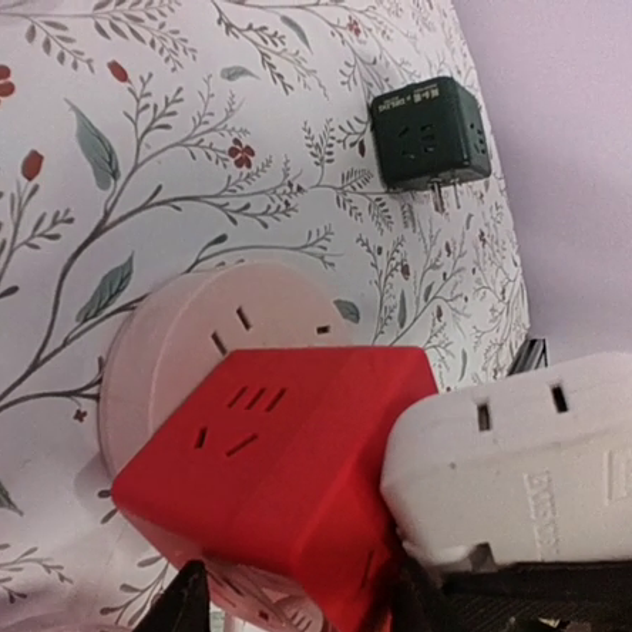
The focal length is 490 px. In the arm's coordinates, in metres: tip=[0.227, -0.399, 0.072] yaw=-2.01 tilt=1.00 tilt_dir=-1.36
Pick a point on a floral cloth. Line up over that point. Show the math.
Floral cloth: at (59, 155)
Spot straight below the gripper: (301, 585)
Gap right in the image ≈ -0.027 m
Gap up in the image ≈ 0.110 m
Image right, in the arm's axes = (cos(yaw), sin(yaw)) = (cos(-2.01), sin(-2.01)) = (-0.425, -0.905)
Image up, in the arm's axes = (-sin(yaw), cos(yaw)) = (0.905, -0.425)
Move = gap right × image right + gap up × image up = -0.027 × (-0.425, -0.905) + 0.110 × (0.905, -0.425) = (0.111, -0.022) m
Goal = tip + move = (0.227, -0.399) + (0.111, -0.022) = (0.338, -0.421) m
Length of the move = √(0.111² + (-0.022)²) = 0.113 m
Already lined up (within 0.02 m)? 0.113 ≥ 0.02, so no
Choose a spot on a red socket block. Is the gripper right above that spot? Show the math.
Red socket block: at (255, 483)
Spot straight below the gripper: (301, 585)
Gap right in the image ≈ -0.008 m
Gap up in the image ≈ 0.024 m
Image right, in the arm's axes = (cos(yaw), sin(yaw)) = (cos(-2.01), sin(-2.01)) = (-0.425, -0.905)
Image up, in the arm's axes = (-sin(yaw), cos(yaw)) = (0.905, -0.425)
Move = gap right × image right + gap up × image up = -0.008 × (-0.425, -0.905) + 0.024 × (0.905, -0.425) = (0.025, -0.003) m
Goal = tip + move = (0.227, -0.399) + (0.025, -0.003) = (0.252, -0.402) m
Length of the move = √(0.025² + (-0.003)²) = 0.025 m
Lined up (within 0.02 m)? 0.025 ≥ 0.02, so no
